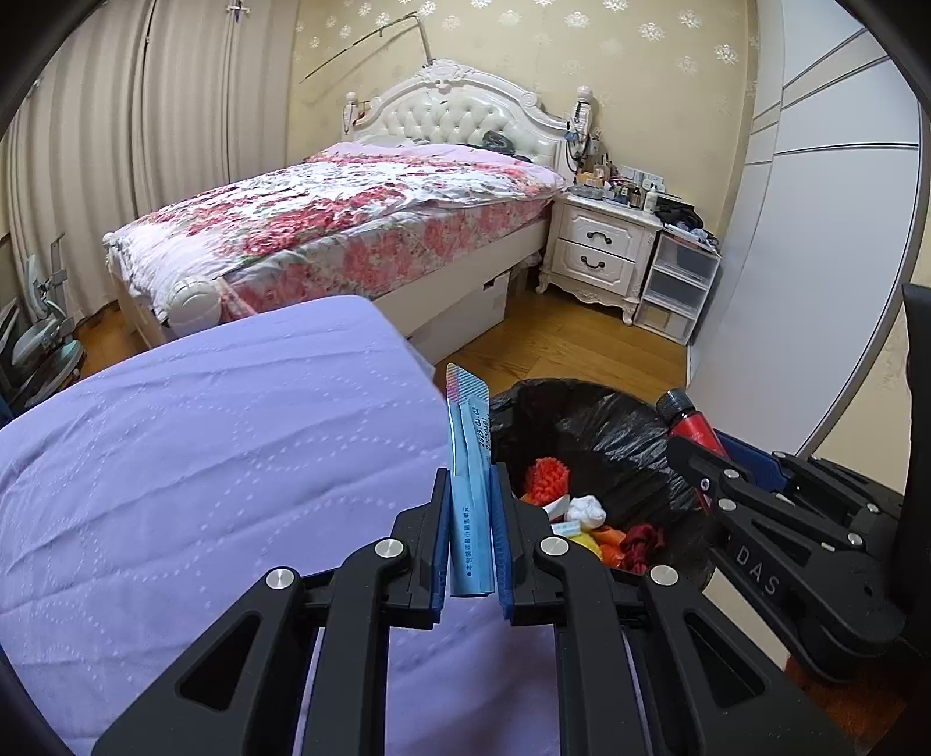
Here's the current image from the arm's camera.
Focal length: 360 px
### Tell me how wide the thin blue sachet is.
~0.013m

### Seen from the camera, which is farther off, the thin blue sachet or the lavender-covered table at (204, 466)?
The lavender-covered table

